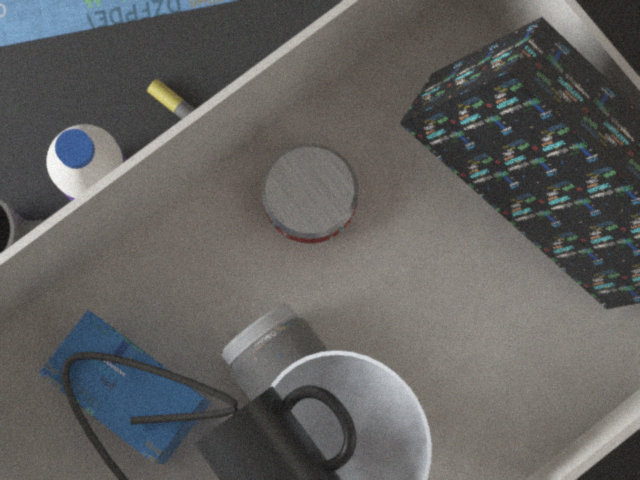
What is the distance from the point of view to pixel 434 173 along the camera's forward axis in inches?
48.09

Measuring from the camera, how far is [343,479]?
1097 mm

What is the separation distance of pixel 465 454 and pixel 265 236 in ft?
0.852

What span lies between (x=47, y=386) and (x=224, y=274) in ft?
0.601

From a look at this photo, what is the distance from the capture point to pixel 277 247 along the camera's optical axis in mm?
1211

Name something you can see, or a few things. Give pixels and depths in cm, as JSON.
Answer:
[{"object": "battery", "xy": [170, 99], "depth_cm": 122.3}, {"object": "box", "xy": [544, 152], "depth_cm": 104.0}]

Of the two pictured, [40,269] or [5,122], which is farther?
[5,122]

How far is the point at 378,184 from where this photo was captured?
4.003 feet

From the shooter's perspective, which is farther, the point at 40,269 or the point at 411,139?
the point at 411,139

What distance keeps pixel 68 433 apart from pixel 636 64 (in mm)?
607

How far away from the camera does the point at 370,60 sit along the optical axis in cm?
123.9

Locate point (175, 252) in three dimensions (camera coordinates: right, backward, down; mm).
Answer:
(-129, -1211, 11)

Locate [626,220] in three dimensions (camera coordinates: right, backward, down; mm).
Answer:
(238, -1056, -15)

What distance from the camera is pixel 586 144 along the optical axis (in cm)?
100.4

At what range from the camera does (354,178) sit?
3.896 ft

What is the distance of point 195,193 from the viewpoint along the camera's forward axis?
1.220 m

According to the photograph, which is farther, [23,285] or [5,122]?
[5,122]

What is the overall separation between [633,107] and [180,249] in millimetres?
419
